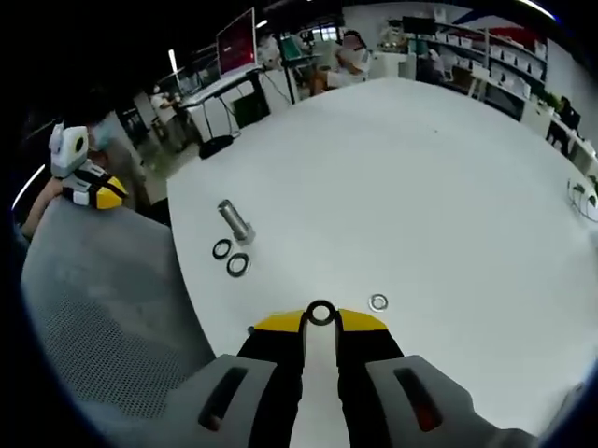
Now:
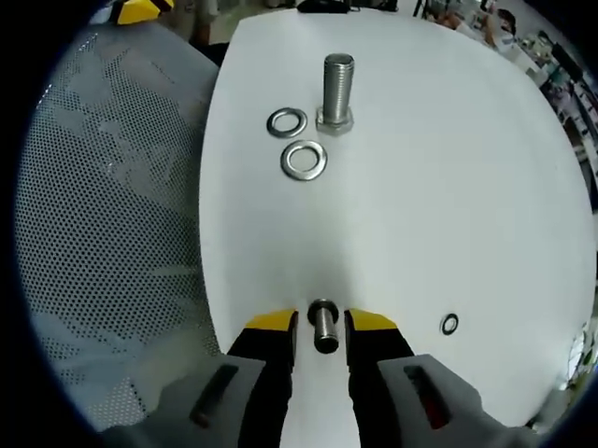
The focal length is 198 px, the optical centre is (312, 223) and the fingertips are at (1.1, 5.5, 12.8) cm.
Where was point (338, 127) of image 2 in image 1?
[247, 238]
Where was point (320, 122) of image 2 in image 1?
[238, 240]
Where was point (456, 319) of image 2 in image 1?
[383, 297]
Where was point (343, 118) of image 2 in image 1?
[247, 232]
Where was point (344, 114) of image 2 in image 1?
[247, 229]
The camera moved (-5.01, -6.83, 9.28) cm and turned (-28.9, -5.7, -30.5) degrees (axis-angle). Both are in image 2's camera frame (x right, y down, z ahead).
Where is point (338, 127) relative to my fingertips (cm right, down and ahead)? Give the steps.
Match in image 1: (247, 238)
Lens distortion: too large to triangulate
Estimated depth: about 14.6 cm
Right of the camera: about 2.1 cm
Down from the camera: about -7.8 cm
From the fingertips = (right, down, depth) - fingertips = (2.1, -7.8, 14.6) - (1.1, 5.5, 12.8) = (1.0, -13.3, 1.8) cm
Would closing now pinch that exact spot? no
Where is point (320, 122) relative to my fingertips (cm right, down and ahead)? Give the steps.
Match in image 1: (238, 240)
Lens distortion: too large to triangulate
Estimated depth: about 15.2 cm
Right of the camera: about 0.7 cm
Down from the camera: about -8.5 cm
From the fingertips = (right, down, depth) - fingertips = (0.7, -8.5, 15.2) - (1.1, 5.5, 12.8) = (-0.4, -14.0, 2.4) cm
Would closing now pinch that exact spot? no
